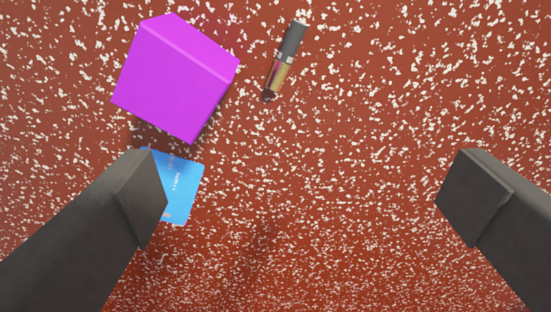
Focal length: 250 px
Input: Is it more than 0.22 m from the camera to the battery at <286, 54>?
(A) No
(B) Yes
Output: A
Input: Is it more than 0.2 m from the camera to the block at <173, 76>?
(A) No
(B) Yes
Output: A
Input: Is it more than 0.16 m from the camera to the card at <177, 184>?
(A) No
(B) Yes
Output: B
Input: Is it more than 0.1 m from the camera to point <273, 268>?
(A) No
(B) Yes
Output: B
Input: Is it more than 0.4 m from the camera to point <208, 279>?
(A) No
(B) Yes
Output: A
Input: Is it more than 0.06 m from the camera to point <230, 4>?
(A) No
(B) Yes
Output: B
